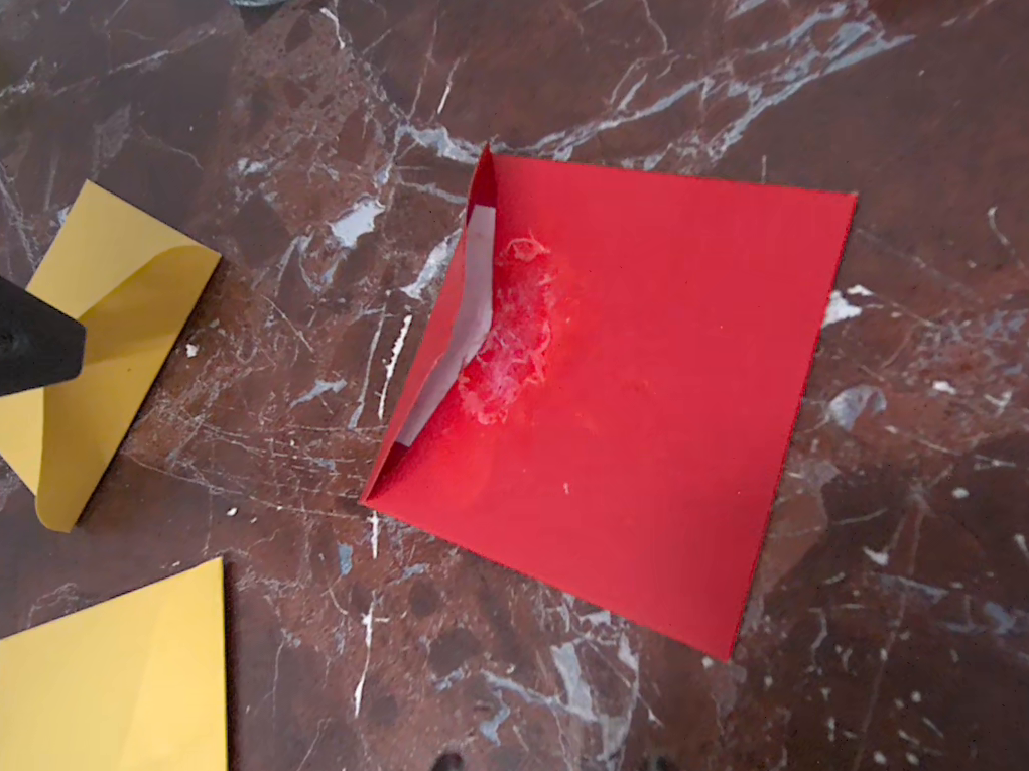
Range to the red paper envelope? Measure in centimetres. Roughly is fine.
About 18 centimeters.
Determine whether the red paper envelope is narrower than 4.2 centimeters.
no
